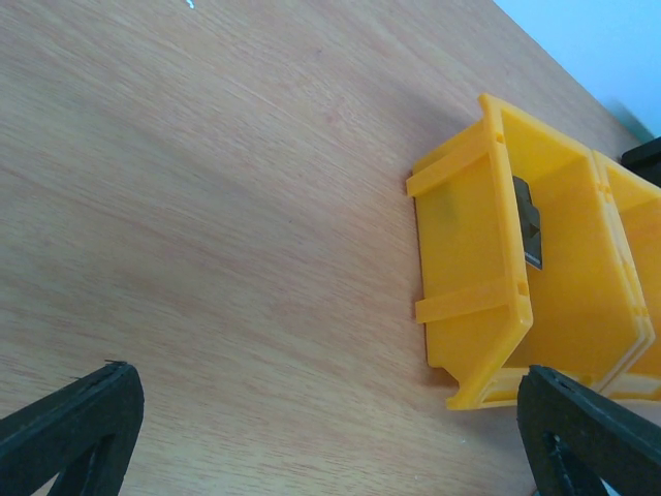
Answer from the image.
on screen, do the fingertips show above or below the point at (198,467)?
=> Above
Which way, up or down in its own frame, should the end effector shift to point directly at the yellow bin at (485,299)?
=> Down
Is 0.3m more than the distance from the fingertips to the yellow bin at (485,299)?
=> Yes
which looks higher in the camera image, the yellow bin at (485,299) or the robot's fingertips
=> The yellow bin at (485,299)
